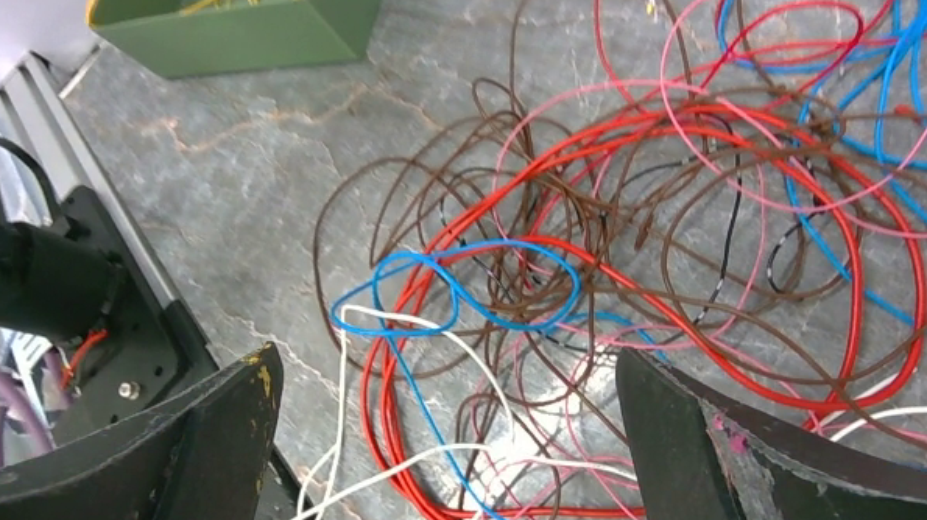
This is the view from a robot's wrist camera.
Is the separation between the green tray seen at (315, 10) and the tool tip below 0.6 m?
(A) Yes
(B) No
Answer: (A) Yes
